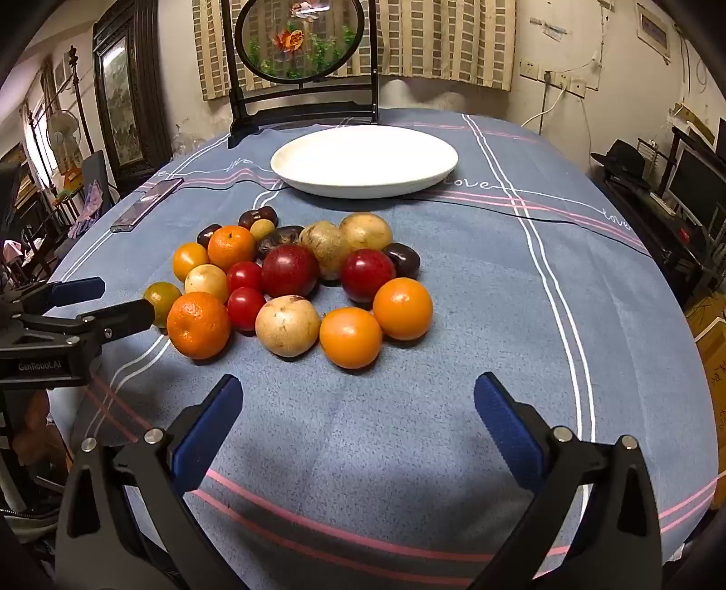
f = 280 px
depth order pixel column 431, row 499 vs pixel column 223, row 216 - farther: pixel column 223, row 216
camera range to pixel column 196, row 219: 30.5 centimeters
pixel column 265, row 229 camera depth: 24.0 centimeters
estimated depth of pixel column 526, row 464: 6.0 centimeters
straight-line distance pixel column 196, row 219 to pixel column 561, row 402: 41.2 centimeters
